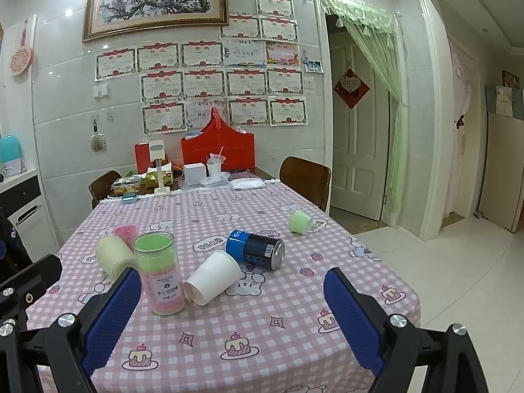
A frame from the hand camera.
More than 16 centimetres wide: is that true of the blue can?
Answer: No.
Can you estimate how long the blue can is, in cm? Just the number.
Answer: 12
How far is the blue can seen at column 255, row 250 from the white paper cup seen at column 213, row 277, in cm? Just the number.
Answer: 11
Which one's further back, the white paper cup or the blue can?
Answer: blue can
